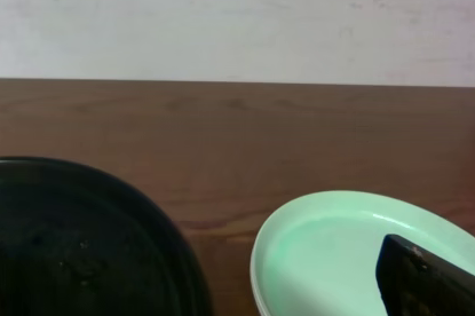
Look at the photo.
In camera terms, does the TCP go up or down to point at the black tray seen at (112,284)?

Down

The distance from the gripper fingertips to the plate seen at (321,235) is what? A rough figure will do.

26 cm

Say whether the arm needs to shift left or right to align with the black tray seen at (112,284).

Left

